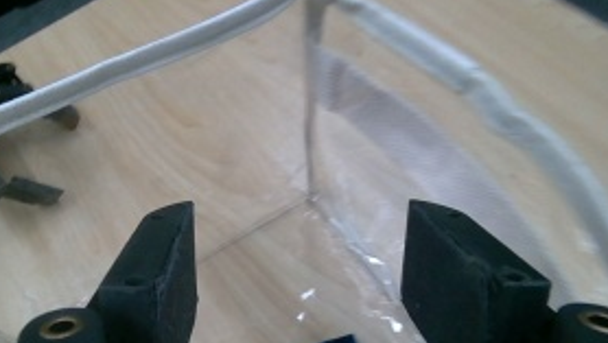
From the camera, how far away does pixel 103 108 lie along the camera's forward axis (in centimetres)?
43.0

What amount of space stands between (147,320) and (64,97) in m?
0.13

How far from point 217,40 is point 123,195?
241 mm

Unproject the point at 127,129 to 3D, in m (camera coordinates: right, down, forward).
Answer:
(-0.158, -0.037, 0.416)

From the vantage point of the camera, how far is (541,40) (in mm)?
455

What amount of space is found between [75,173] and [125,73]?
256 millimetres

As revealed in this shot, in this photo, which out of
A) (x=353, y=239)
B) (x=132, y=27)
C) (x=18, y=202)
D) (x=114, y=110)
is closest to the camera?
(x=353, y=239)

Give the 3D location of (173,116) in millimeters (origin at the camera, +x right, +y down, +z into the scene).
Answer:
(-117, -49, 422)

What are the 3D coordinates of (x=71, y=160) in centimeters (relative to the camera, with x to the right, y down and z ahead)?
(-20.4, -1.0, 40.0)

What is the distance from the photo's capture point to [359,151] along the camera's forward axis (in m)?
0.40

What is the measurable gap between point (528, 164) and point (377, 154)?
0.378 ft

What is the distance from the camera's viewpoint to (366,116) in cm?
22.5

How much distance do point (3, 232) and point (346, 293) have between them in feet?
0.92

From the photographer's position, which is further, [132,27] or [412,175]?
[132,27]

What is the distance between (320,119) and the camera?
0.42 metres

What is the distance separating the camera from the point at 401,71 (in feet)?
1.45

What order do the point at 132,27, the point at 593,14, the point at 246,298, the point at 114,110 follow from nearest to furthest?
the point at 246,298
the point at 114,110
the point at 132,27
the point at 593,14

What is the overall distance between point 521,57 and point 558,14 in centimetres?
6.8

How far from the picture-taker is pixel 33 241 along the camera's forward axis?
36.0 centimetres

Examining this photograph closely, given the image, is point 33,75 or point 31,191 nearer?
point 31,191

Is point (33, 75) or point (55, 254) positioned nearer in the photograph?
point (55, 254)

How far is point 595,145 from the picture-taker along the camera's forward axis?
15.59 inches

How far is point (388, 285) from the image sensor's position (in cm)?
33.8
